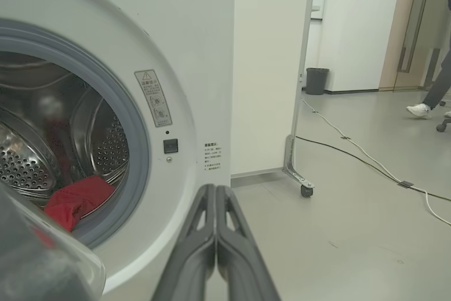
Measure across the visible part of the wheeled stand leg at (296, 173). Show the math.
Physical size ≈ 24.5 cm
Edge pixels: (285, 146), (306, 196)
Size in pixels = √((306 − 285)² + (196 − 146)²) = 54 px
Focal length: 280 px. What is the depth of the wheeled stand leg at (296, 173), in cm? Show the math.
Distance from the camera = focal length × physical size ÷ size in pixels = 280 × 24.5 ÷ 54 = 127.0 cm
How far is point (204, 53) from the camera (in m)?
0.369
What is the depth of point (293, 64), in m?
1.109
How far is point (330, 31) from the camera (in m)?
3.024
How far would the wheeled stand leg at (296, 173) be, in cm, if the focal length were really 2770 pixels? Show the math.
Distance from the camera = focal length × physical size ÷ size in pixels = 2770 × 24.5 ÷ 54 = 1256.8 cm
